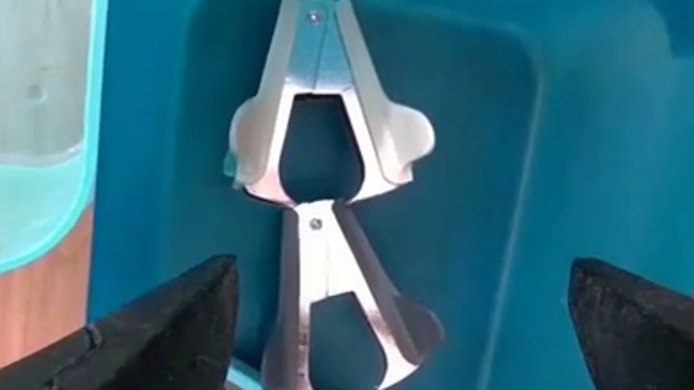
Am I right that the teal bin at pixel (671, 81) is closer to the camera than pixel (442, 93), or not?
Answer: Yes.
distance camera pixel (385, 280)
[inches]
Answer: 6.3
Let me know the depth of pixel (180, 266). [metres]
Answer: 0.167
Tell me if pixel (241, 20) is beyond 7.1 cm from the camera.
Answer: Yes.
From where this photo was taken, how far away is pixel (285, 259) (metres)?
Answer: 0.159
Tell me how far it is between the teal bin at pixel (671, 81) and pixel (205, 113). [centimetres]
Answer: 12.0
